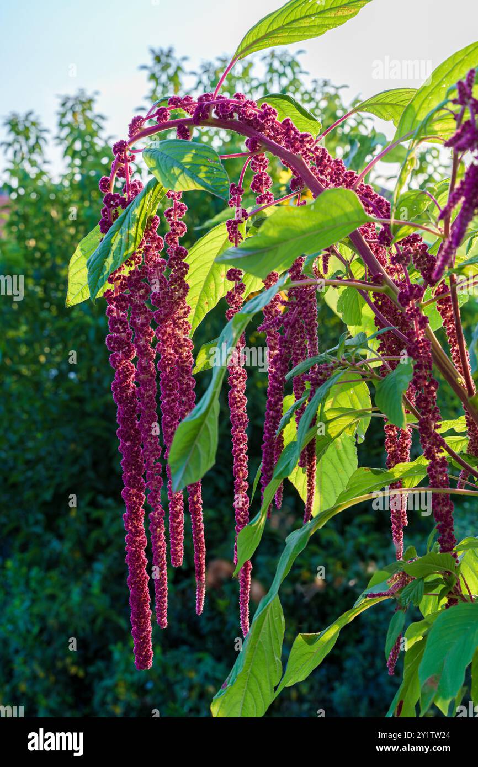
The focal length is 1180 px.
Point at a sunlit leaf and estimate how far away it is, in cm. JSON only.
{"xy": [187, 166], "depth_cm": 94.8}
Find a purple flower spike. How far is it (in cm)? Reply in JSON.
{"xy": [129, 467], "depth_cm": 98.5}
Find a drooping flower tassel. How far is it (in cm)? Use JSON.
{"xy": [187, 403], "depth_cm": 100.5}
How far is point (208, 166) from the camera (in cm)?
95.1
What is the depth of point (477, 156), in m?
0.83
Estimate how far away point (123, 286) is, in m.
1.00
